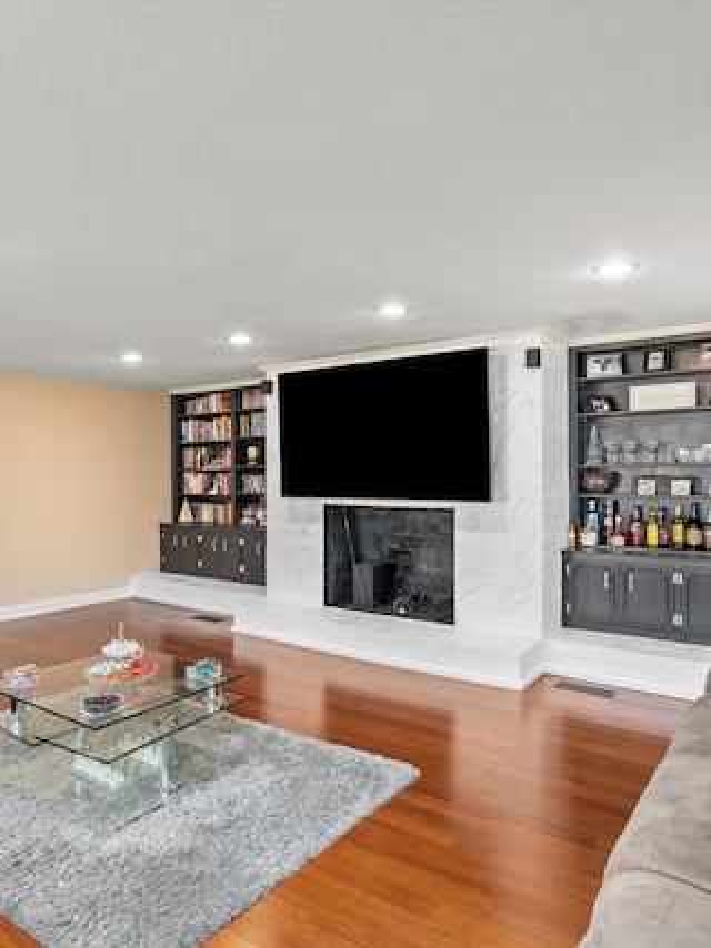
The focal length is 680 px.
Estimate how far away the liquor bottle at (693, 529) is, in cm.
475.8
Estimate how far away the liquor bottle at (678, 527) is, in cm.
482.4
